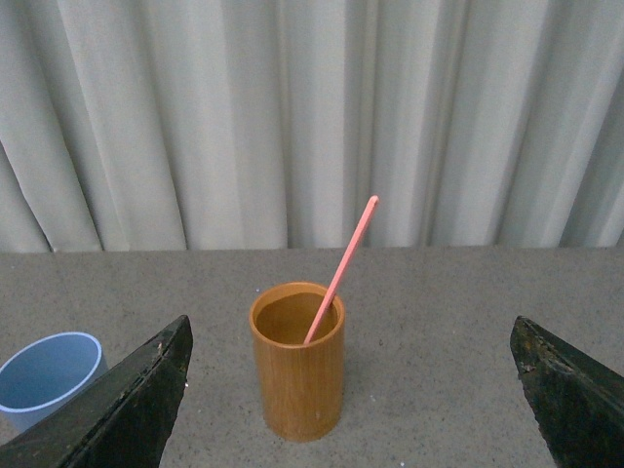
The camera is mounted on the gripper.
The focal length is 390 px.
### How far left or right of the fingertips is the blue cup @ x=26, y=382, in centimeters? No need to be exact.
24 centimeters left.

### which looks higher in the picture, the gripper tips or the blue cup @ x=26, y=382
The gripper tips.

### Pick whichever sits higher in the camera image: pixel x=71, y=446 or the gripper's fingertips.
The gripper's fingertips.

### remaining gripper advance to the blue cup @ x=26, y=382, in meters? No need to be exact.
0.13 meters.

